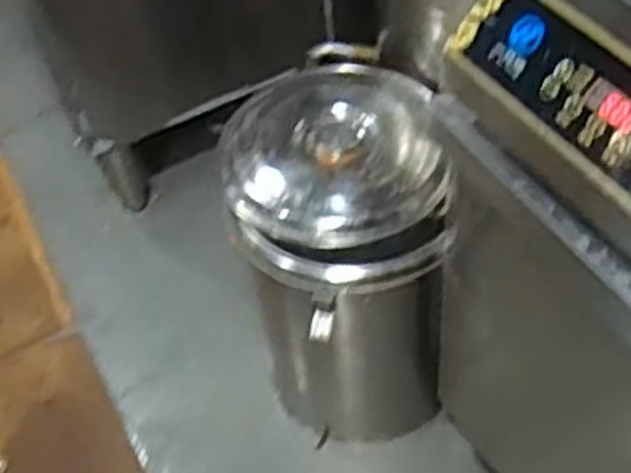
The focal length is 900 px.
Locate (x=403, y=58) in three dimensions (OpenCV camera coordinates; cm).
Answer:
(14.7, -29.8, 150.9)

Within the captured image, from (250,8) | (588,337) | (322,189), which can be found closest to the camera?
(322,189)

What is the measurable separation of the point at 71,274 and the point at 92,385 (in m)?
0.29

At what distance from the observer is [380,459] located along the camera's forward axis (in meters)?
1.60

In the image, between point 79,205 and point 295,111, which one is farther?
point 79,205

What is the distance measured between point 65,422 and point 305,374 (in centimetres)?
47.0

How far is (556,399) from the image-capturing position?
58.71 inches

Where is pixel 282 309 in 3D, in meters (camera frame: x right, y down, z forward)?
(-0.056, 0.125, 1.548)

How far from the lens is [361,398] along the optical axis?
159.1 cm

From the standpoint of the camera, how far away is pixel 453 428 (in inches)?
62.89

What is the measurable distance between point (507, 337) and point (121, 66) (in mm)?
1067

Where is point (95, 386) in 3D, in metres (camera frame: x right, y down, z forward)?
(-0.419, 0.287, 1.743)

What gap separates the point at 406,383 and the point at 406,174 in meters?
0.46

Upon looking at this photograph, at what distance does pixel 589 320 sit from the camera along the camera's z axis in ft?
4.80

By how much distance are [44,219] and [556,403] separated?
46.11 inches

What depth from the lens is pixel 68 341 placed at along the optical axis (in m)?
1.82

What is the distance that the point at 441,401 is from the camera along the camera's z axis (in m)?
1.63

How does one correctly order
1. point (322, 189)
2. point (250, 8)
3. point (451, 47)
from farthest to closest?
point (250, 8) > point (322, 189) > point (451, 47)

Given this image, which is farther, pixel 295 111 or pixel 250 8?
pixel 250 8

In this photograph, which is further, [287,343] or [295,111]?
[287,343]

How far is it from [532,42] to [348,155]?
0.54 meters

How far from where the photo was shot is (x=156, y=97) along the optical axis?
205.9 centimetres

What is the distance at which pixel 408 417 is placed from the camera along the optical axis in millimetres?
1604
